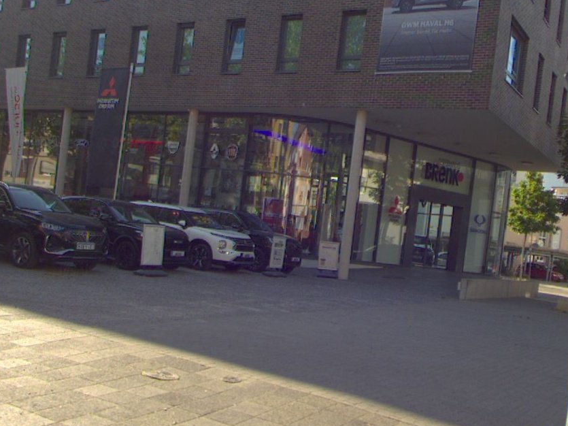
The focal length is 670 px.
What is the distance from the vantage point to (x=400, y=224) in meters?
27.7

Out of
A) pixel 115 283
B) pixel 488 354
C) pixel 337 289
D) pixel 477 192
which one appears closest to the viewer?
pixel 488 354

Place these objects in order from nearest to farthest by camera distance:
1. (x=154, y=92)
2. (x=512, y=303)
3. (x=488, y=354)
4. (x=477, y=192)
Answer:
1. (x=488, y=354)
2. (x=512, y=303)
3. (x=154, y=92)
4. (x=477, y=192)

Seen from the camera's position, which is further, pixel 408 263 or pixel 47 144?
pixel 47 144

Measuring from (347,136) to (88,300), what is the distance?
18616mm

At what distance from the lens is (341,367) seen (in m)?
7.71

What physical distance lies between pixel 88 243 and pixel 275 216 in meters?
12.4

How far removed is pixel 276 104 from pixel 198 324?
621 inches

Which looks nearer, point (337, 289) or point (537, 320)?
point (537, 320)

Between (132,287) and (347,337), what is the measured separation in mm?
5262

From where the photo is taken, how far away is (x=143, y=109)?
2834 cm

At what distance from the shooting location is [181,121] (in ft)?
105

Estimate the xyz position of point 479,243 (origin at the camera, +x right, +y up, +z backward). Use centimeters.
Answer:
(912, -140, -3091)

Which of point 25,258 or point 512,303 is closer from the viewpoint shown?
point 25,258

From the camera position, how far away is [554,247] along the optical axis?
72765mm

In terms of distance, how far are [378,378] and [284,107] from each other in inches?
695

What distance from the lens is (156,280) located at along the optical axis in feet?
51.1

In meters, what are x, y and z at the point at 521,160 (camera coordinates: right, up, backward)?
(10.38, 2.17, -29.12)

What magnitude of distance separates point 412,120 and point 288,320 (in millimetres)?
13685

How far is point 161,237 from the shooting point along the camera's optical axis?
16086 millimetres

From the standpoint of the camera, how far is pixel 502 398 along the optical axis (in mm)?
7138

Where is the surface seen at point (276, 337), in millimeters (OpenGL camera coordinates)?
(-105, -1671, -9251)

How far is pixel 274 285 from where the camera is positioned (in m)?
17.9
